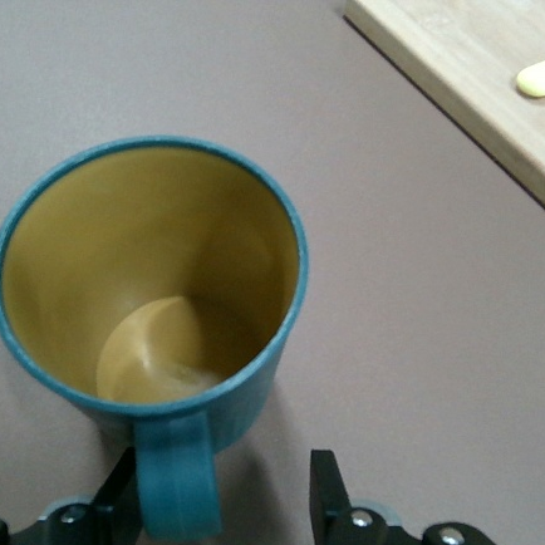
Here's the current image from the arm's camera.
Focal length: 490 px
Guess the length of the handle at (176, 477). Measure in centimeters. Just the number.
3.0
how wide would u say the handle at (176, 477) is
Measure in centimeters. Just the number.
1.8
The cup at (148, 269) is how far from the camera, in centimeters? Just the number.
19.7
